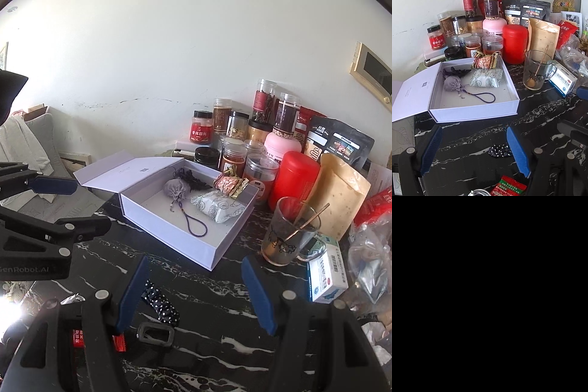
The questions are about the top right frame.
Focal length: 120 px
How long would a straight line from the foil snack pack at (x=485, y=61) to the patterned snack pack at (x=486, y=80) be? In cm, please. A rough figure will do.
6 cm
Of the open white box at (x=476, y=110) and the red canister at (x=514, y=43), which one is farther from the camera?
the red canister
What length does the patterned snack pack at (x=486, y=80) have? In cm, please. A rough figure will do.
10 cm
